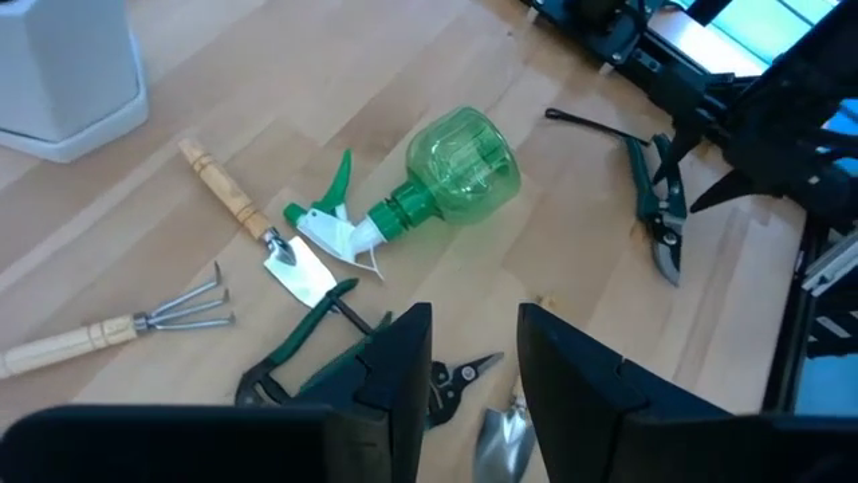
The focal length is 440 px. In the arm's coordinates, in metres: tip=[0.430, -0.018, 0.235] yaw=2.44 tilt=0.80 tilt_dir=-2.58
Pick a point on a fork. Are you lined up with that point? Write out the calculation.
Fork: pixel (121, 326)
Going straight down, the gripper lands at: (353, 394)
Gap right in the image ≈ -0.156 m
Gap up in the image ≈ 0.037 m
Image right, in the arm's axes = (cos(yaw), sin(yaw)) = (cos(2.44), sin(2.44)) = (-0.764, 0.645)
Image up, in the arm's axes = (-sin(yaw), cos(yaw)) = (-0.645, -0.764)
Move = gap right × image right + gap up × image up = -0.156 × (-0.764, 0.645) + 0.037 × (-0.645, -0.764) = (0.095, -0.129) m
New position = tip + move = (0.430, -0.018) + (0.095, -0.129) = (0.525, -0.147) m
Length of the move = √(0.095² + (-0.129)²) = 0.160 m
Lined up (within 0.02 m)? 0.160 ≥ 0.02, so no
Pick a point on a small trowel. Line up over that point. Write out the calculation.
Small trowel: pixel (262, 230)
Going straight down, the gripper lands at: (353, 394)
Gap right in the image ≈ -0.079 m
Gap up in the image ≈ 0.115 m
Image right, in the arm's axes = (cos(yaw), sin(yaw)) = (cos(2.44), sin(2.44)) = (-0.764, 0.645)
Image up, in the arm's axes = (-sin(yaw), cos(yaw)) = (-0.645, -0.764)
Move = gap right × image right + gap up × image up = -0.079 × (-0.764, 0.645) + 0.115 × (-0.645, -0.764) = (-0.014, -0.139) m
New position = tip + move = (0.430, -0.018) + (-0.014, -0.139) = (0.416, -0.157) m
Length of the move = √((-0.014)² + (-0.139)²) = 0.140 m
Lined up before the move (within 0.02 m)? 0.140 ≥ 0.02, so no
